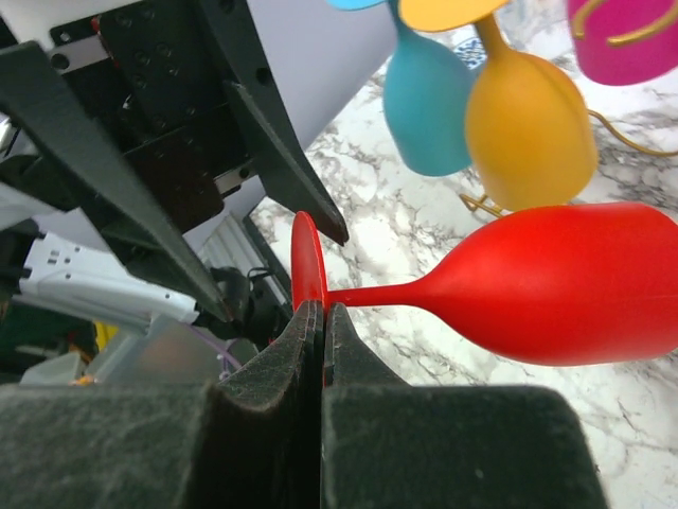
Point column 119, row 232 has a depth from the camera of 18.0 cm.
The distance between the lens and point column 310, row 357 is 9.5 cm.
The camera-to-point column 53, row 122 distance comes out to 14.8 cm.
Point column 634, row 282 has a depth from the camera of 17.1 cm.
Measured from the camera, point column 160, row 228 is 15.5 cm away.
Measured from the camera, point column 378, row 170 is 66.4 cm away.
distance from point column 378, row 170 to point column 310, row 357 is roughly 59.5 cm
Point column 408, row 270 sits 55.9 cm from the camera.
